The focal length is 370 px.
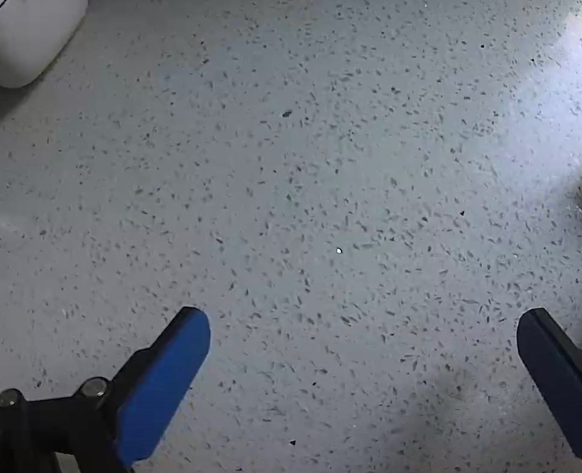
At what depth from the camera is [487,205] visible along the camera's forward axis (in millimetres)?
127

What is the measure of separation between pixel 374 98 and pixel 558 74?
4.01 inches

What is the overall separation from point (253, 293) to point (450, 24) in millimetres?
158

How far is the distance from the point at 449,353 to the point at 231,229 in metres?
0.095

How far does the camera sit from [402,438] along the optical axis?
4.57 inches

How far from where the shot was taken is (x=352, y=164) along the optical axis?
13.9 cm

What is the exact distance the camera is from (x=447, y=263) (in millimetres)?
126

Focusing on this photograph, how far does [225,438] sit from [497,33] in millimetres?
226

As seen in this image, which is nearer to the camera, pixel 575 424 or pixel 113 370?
pixel 575 424

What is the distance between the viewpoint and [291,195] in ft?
0.458

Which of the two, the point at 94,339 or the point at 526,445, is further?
the point at 94,339

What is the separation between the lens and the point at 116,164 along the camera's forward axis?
15.5 cm

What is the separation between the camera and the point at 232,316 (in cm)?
13.4

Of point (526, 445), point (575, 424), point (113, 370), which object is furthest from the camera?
point (113, 370)

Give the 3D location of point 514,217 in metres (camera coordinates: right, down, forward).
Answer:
(0.088, -0.006, 0.125)

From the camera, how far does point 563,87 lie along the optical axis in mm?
131

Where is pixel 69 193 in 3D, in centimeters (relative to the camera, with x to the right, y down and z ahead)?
(-11.3, -1.8, 15.7)

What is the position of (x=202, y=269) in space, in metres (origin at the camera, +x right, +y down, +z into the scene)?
(-0.035, 0.013, 0.139)

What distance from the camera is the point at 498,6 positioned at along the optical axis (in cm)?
14.5

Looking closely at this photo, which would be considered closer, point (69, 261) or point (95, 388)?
point (95, 388)

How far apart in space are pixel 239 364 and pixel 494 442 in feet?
0.339

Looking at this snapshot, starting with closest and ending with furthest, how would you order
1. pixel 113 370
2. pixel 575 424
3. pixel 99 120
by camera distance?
pixel 575 424 < pixel 113 370 < pixel 99 120

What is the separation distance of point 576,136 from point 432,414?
14.1 centimetres
